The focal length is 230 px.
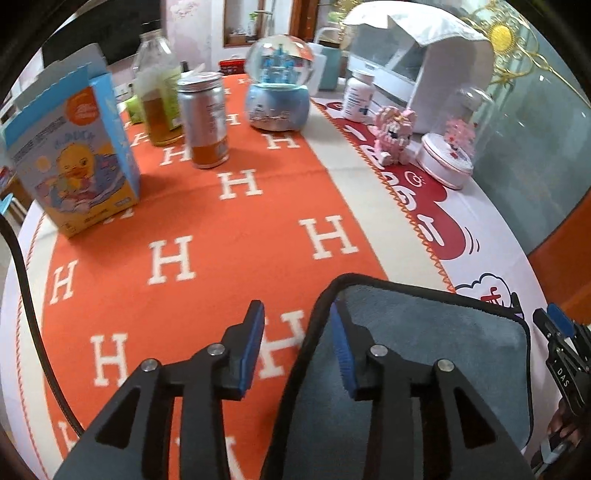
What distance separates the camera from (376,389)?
0.212 feet

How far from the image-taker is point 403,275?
19.9 centimetres

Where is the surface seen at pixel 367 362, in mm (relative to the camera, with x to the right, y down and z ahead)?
(28, 42, 76)

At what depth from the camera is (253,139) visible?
0.293 m

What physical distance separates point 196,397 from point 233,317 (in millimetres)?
111

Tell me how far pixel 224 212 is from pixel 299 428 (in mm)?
196

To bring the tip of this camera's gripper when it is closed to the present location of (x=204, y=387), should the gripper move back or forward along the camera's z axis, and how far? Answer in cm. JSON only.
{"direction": "back", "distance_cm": 7.2}

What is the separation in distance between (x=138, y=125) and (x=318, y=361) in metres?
0.490

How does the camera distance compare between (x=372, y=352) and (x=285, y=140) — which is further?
(x=285, y=140)

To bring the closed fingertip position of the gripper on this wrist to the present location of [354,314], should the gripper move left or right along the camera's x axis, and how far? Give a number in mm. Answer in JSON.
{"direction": "right", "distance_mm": 44}

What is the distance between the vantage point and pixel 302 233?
0.696 feet

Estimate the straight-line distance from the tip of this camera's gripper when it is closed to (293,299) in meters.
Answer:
0.046

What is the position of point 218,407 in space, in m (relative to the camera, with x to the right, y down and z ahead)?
(-0.023, 0.047, 0.054)

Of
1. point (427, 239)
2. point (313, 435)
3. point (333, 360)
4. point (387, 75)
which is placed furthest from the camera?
point (387, 75)

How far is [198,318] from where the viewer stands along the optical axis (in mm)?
159

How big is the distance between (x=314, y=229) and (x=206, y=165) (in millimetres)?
152

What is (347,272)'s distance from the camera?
0.194 metres

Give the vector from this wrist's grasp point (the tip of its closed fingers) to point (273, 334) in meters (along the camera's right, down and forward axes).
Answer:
(-0.015, 0.027, 0.030)

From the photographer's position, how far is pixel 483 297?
7.66 inches

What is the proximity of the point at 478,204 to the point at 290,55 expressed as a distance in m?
0.383

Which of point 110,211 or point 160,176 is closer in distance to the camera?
point 110,211

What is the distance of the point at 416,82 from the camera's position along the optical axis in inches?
10.49

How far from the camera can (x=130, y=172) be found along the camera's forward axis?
190mm

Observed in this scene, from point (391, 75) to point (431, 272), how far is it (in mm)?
366

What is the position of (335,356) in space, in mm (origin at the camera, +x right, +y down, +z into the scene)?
(28, 71, 139)

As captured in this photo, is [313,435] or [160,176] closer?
[313,435]

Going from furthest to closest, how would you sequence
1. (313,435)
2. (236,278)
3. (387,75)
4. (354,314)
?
(387,75) > (236,278) > (354,314) > (313,435)
